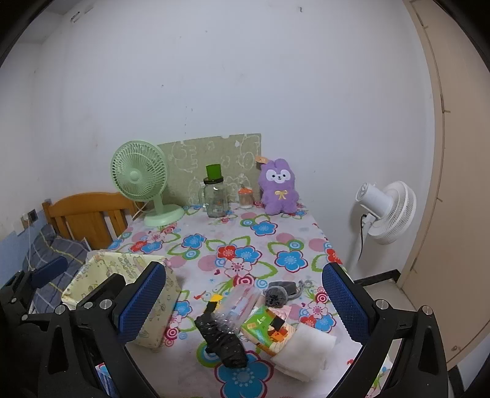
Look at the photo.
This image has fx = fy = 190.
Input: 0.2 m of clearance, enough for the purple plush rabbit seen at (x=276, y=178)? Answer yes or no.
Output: yes
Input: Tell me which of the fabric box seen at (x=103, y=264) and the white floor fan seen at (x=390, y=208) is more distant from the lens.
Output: The more distant is the white floor fan.
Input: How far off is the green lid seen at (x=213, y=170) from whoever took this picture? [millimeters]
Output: 629 mm from the camera.
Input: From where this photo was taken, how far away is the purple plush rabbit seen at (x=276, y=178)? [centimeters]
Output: The depth is 67.2 cm.
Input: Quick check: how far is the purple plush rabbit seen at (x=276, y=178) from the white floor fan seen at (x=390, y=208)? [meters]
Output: Straight line: 0.498 m.
